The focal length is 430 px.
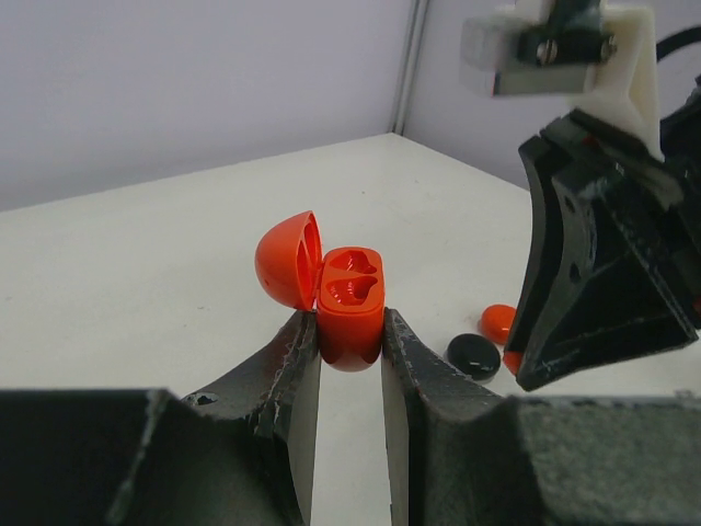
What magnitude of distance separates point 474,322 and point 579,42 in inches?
13.89

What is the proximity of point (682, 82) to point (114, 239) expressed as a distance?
791 millimetres

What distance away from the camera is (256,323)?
1.358ft

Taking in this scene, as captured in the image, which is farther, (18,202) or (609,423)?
(18,202)

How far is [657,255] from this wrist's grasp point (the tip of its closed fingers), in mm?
120

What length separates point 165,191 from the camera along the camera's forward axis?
606mm

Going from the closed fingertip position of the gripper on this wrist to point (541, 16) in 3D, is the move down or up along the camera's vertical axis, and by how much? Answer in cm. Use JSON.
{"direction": "up", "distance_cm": 9.4}

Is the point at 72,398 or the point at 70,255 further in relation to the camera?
the point at 70,255

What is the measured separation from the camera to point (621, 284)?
0.176m

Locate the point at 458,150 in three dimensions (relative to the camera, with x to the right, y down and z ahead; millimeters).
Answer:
(225, -243, 896)

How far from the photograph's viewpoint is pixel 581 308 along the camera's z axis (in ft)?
0.613

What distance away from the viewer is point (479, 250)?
58.0 cm

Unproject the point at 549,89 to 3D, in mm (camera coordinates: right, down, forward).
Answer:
(66, -59, 141)

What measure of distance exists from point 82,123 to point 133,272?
24.5 cm

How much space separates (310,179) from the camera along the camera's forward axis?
69.9cm

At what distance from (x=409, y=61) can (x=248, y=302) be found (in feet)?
2.278

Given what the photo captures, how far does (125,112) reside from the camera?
57.9 centimetres

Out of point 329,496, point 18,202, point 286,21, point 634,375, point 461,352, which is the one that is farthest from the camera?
point 286,21

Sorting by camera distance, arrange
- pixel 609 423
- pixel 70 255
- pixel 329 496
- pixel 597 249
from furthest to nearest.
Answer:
pixel 70 255 > pixel 329 496 > pixel 597 249 > pixel 609 423

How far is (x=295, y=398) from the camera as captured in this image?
84mm

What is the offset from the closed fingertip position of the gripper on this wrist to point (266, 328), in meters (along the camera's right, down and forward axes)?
(-0.080, 0.040, 0.261)

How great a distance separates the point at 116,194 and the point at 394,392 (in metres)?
0.600

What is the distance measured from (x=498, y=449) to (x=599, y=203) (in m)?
0.143

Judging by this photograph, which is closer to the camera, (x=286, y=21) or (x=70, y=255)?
(x=70, y=255)

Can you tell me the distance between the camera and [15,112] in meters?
0.498

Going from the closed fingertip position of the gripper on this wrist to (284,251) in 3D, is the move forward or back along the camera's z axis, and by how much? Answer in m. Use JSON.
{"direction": "back", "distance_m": 0.024}

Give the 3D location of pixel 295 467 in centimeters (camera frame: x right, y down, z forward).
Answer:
(-1.1, 4.0, 8.6)
